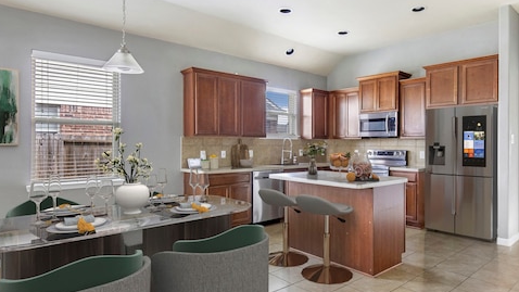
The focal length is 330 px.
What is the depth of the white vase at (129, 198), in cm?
230.1
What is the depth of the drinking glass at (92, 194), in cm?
233.0
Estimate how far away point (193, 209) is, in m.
2.297
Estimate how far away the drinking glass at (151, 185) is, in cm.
264.8
